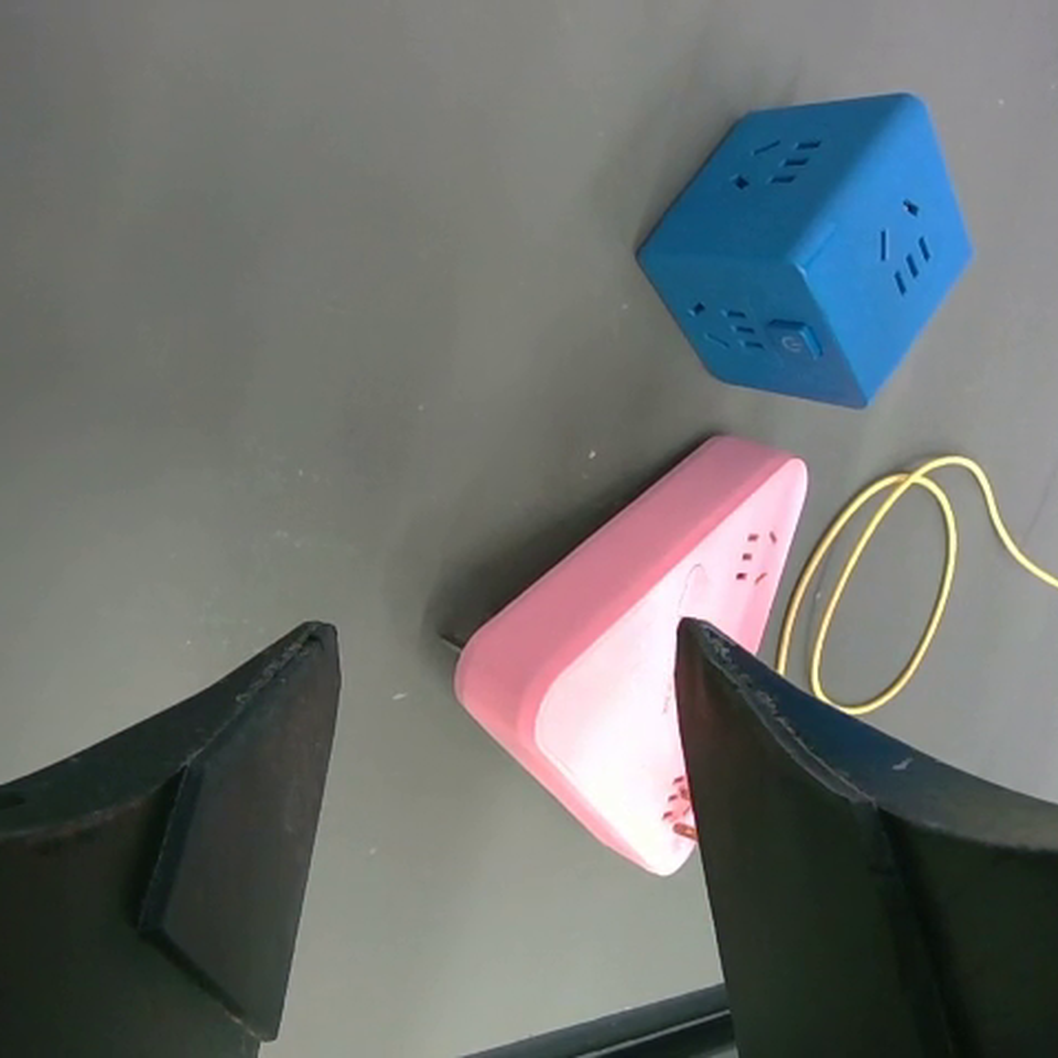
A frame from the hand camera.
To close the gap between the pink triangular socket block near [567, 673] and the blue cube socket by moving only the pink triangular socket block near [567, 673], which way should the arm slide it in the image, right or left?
right
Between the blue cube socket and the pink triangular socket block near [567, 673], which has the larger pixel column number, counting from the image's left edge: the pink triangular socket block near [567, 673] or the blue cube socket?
the blue cube socket
